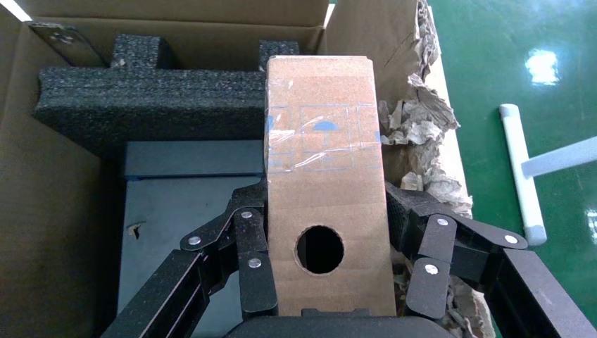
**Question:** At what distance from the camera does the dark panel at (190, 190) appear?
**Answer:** 0.322 m from the camera.

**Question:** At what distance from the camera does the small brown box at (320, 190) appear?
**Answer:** 0.126 m from the camera.

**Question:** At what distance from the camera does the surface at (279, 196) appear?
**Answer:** 0.124 m from the camera.

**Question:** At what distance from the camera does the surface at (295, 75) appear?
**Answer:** 0.139 m from the camera.

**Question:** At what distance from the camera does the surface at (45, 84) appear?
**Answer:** 0.254 m from the camera.

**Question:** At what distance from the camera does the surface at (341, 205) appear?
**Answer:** 0.126 m from the camera.

